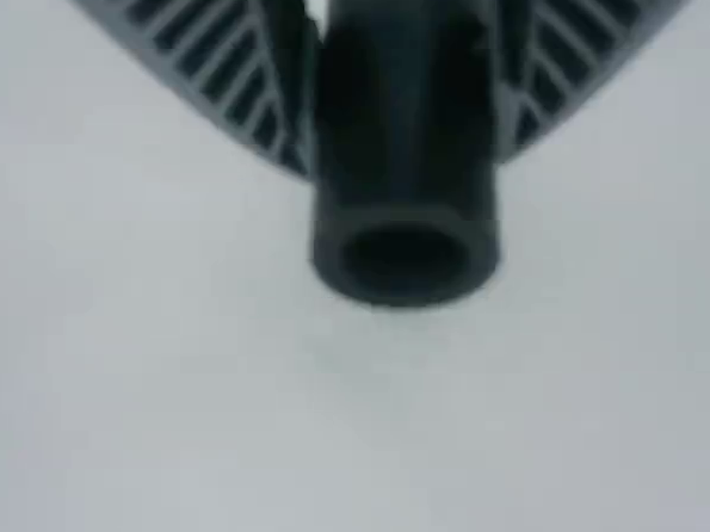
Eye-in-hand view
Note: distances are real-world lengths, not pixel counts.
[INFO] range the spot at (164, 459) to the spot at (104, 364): 4.3 cm
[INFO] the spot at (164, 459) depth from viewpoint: 20.0 cm
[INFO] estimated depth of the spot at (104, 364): 18.5 cm
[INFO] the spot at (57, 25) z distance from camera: 14.4 cm
